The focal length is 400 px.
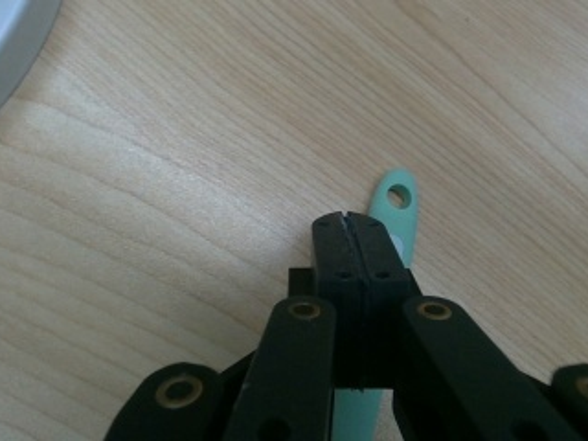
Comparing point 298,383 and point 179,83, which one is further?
point 179,83

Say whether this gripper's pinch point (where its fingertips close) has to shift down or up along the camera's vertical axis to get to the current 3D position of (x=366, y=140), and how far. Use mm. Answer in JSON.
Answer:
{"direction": "up", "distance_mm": 33}

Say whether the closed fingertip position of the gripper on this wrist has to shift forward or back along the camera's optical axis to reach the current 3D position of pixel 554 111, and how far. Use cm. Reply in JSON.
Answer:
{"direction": "forward", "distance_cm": 2.2}

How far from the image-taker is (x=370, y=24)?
0.13 metres

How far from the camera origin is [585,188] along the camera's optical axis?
13.0 centimetres

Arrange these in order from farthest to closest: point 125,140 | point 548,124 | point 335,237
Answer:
point 548,124, point 125,140, point 335,237

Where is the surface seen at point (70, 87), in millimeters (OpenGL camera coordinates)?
(-62, 37, -112)

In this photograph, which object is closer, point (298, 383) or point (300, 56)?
point (298, 383)

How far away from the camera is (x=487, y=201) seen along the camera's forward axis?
0.407 feet

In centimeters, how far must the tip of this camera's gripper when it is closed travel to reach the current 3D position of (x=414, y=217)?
2.5

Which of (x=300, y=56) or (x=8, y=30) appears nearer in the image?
(x=8, y=30)

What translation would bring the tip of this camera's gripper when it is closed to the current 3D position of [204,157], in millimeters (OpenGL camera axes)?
(-38, 26, -2)

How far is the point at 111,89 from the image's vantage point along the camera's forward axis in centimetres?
11.3

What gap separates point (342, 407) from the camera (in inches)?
3.45

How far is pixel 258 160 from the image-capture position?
0.380ft

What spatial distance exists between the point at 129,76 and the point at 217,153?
33 millimetres

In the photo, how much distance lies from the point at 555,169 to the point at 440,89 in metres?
0.05

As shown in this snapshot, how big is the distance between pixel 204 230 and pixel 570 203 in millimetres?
118

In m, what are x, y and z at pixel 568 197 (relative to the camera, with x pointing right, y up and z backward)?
(0.092, 0.008, -0.129)

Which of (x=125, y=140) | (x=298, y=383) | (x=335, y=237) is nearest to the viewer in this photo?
(x=298, y=383)

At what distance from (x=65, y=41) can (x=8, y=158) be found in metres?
0.04

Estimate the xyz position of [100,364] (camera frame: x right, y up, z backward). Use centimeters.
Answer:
(-4.8, -3.6, -10.1)

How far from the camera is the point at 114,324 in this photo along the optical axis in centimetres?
10.3

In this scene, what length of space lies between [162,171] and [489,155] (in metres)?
0.10

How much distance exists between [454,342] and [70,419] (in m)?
0.09

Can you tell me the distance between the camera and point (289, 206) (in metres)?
0.12

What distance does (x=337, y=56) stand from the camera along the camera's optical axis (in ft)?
0.41
